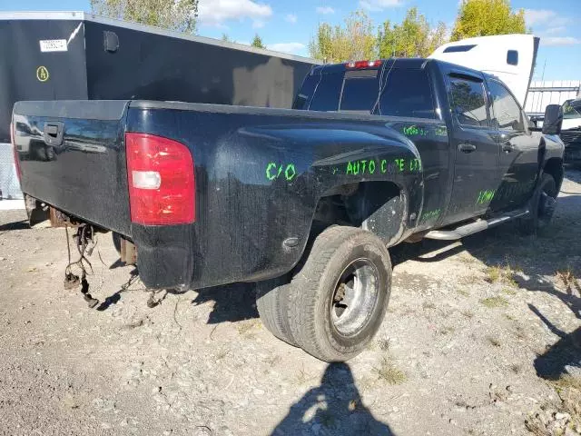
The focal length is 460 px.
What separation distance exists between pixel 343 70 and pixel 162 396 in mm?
3327

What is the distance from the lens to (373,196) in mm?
3400

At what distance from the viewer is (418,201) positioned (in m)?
3.45

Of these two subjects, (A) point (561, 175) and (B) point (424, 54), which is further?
(B) point (424, 54)

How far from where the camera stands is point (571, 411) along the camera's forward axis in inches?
103

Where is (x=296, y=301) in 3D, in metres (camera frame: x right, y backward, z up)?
(0.04, -2.76, -0.50)

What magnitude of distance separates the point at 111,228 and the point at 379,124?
1838 mm

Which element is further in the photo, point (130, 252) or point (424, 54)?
point (424, 54)

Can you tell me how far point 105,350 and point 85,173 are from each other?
1342mm

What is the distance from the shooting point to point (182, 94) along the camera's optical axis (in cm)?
783

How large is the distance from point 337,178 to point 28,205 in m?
2.32

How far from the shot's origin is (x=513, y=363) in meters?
3.11

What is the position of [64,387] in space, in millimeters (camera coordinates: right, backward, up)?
(-1352, -2760, -1011)

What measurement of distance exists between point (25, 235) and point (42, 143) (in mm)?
3324

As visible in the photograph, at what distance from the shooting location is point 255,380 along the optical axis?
2893mm

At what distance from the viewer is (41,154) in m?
2.98

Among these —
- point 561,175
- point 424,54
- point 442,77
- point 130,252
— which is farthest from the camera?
point 424,54

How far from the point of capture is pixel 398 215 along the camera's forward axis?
3.38 metres

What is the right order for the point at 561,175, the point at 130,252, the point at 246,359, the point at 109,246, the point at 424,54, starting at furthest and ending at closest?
the point at 424,54
the point at 561,175
the point at 109,246
the point at 246,359
the point at 130,252

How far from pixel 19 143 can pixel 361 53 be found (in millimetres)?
24811

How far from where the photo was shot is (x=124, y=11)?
21.4 meters

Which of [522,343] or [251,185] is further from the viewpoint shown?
[522,343]

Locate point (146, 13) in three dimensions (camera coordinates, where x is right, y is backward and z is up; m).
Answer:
(-6.72, -21.59, 9.56)
